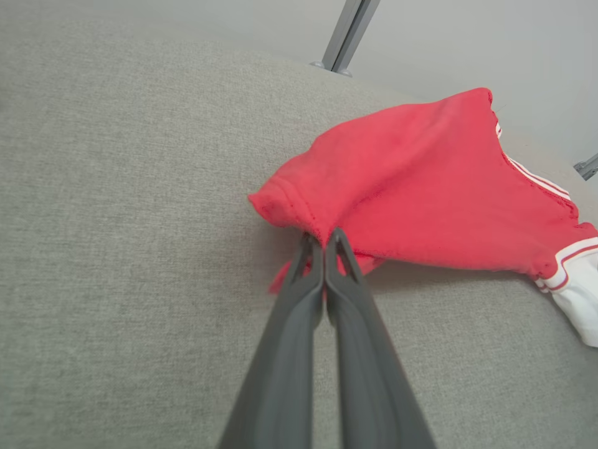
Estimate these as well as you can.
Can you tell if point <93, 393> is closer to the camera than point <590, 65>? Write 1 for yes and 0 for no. 1
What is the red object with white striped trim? A fabric garment
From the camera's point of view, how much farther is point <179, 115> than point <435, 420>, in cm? Approx. 6.3 cm
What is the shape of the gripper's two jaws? Long and tapered
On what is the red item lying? A grey surface
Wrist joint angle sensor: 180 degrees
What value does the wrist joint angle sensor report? The wrist joint angle sensor reports 180 degrees.
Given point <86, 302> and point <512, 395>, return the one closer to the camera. Point <86, 302>
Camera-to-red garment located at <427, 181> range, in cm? Approx. 27.2 cm
